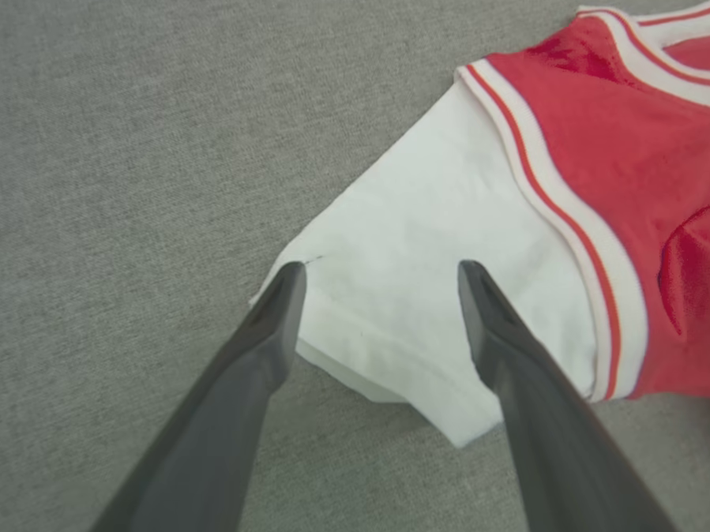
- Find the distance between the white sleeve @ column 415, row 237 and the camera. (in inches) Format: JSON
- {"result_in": 5.8}
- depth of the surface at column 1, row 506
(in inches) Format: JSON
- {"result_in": 5.0}
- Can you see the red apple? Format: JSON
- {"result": false}
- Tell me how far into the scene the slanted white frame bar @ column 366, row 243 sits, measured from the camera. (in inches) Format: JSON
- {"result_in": null}
